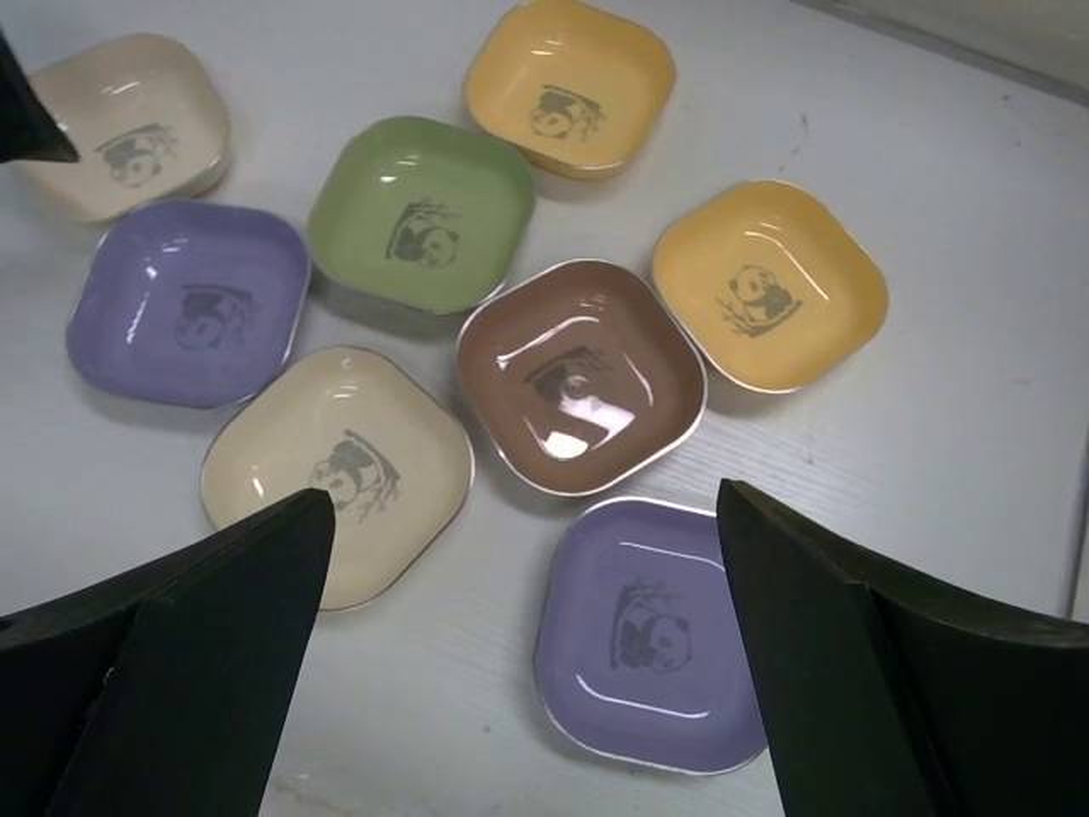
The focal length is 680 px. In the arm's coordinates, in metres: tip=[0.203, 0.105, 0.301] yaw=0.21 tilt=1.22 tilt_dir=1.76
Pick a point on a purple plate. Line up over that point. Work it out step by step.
Purple plate: at (640, 668)
Spot straight below the gripper: (522, 598)
Gap right in the picture ~ 0.071 m
Gap up in the picture ~ -0.042 m
Picture right, in the arm's axes = (cos(yaw), sin(yaw)) = (cos(0.21), sin(0.21)) = (0.978, 0.208)
Picture up, in the arm's axes = (-sin(yaw), cos(yaw)) = (-0.208, 0.978)
Move = gap right * picture right + gap up * picture up = 0.071 * (0.978, 0.208) + (-0.042) * (-0.208, 0.978) = (0.078, -0.026) m
Goal = tip + move = (0.203, 0.105) + (0.078, -0.026) = (0.281, 0.079) m
Length of the move = sqrt(0.078**2 + (-0.026)**2) = 0.082 m
Lined up already (within 0.02 m)? 0.082 >= 0.02, so no
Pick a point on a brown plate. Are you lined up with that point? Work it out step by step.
Brown plate: at (584, 382)
Spot straight below the gripper: (522, 598)
Gap right in the picture ~ 0.042 m
Gap up in the picture ~ 0.140 m
Picture right, in the arm's axes = (cos(yaw), sin(yaw)) = (cos(0.21), sin(0.21)) = (0.978, 0.208)
Picture up, in the arm's axes = (-sin(yaw), cos(yaw)) = (-0.208, 0.978)
Move = gap right * picture right + gap up * picture up = 0.042 * (0.978, 0.208) + 0.140 * (-0.208, 0.978) = (0.012, 0.146) m
Goal = tip + move = (0.203, 0.105) + (0.012, 0.146) = (0.215, 0.251) m
Length of the move = sqrt(0.012**2 + 0.146**2) = 0.146 m
Lined up (within 0.02 m)? 0.146 >= 0.02, so no
